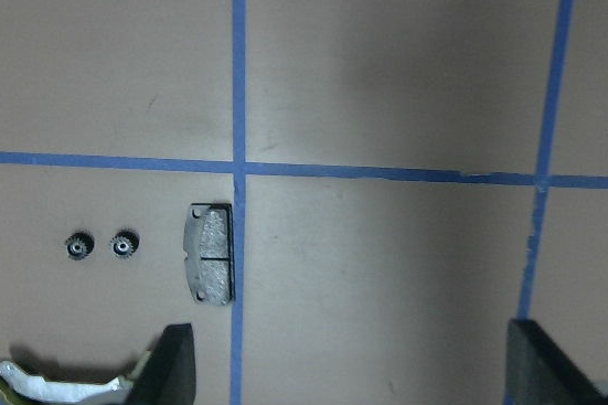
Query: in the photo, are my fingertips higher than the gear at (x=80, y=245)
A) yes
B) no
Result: B
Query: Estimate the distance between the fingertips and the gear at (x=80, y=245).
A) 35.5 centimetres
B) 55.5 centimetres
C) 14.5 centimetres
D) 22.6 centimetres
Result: A
